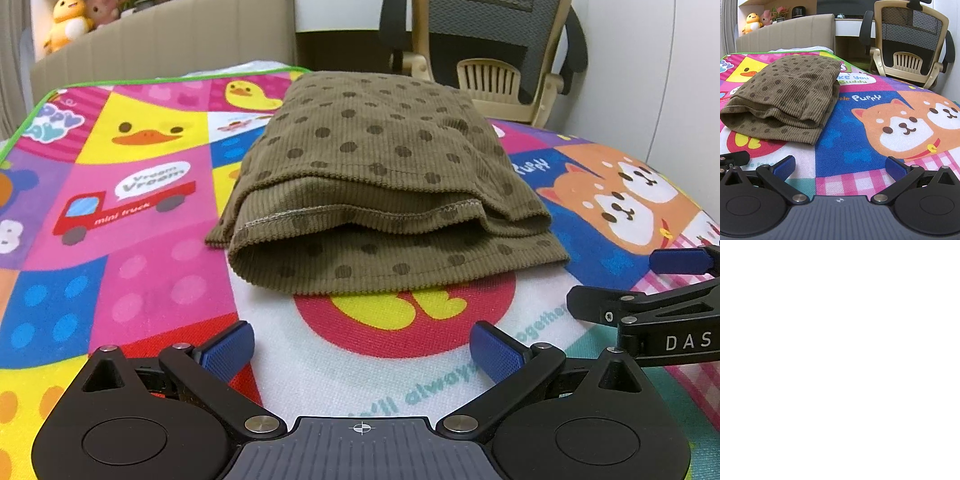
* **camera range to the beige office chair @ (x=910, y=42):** 66.1 centimeters
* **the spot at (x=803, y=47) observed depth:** 113.8 centimeters
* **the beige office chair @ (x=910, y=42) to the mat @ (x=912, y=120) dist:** 71.9 centimeters
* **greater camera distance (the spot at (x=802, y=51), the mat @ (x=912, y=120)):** the spot at (x=802, y=51)
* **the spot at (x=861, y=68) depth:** 130.8 centimeters
